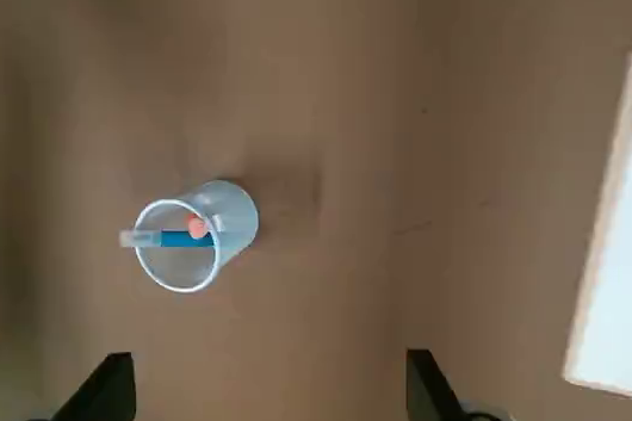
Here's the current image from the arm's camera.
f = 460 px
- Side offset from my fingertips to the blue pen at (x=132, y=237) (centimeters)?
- 14.8 centimeters left.
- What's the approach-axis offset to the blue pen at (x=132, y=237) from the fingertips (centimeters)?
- 27.2 centimeters.
